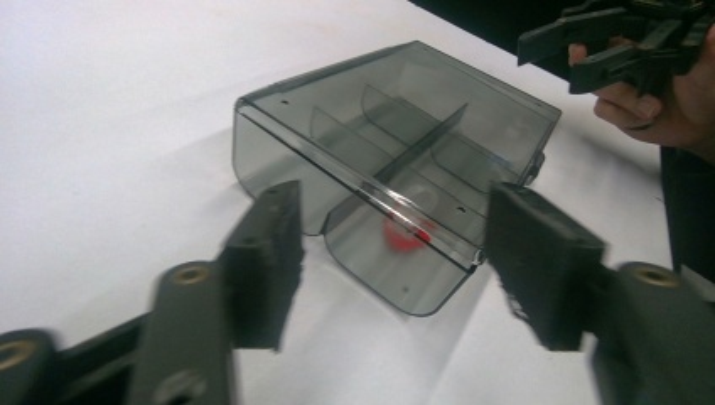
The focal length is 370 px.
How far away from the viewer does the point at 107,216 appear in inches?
6.26

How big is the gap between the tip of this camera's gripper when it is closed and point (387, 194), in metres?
0.034

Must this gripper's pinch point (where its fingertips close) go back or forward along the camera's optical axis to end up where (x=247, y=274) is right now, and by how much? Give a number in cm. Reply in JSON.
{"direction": "back", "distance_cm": 4.1}

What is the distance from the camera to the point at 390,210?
5.56 inches

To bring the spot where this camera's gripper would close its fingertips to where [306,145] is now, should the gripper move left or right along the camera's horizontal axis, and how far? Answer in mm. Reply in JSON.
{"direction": "left", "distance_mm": 32}

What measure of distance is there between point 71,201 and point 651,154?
0.496m

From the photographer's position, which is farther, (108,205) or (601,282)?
(108,205)

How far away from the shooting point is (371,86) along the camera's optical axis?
26.6 centimetres

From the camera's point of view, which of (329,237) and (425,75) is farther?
(425,75)

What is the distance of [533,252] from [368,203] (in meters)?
0.074

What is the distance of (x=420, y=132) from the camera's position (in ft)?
0.921

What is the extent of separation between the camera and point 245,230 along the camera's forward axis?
76 millimetres

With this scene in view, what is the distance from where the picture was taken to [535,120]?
0.852 feet

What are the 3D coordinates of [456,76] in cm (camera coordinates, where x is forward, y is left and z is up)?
(28.0, -7.6, 9.7)

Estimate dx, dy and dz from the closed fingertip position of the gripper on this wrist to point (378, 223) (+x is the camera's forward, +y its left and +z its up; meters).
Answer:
(0.036, 0.001, -0.006)

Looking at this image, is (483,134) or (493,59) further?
(493,59)

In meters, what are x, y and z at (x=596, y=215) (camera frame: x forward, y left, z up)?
(0.273, -0.179, -0.009)

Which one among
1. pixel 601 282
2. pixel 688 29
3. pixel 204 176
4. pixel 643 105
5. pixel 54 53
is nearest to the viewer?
pixel 601 282

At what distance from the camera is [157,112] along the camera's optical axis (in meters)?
0.218

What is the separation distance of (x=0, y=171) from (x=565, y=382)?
0.885 ft

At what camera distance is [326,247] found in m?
0.181

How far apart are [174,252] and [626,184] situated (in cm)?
36.0

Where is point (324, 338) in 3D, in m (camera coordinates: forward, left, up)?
(0.148, 0.013, -0.055)

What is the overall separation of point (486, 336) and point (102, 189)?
191mm

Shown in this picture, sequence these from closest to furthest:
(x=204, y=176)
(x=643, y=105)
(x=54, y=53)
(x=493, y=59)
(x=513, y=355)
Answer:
(x=513, y=355)
(x=204, y=176)
(x=54, y=53)
(x=643, y=105)
(x=493, y=59)

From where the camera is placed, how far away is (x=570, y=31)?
0.294m

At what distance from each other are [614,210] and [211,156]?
29.7cm
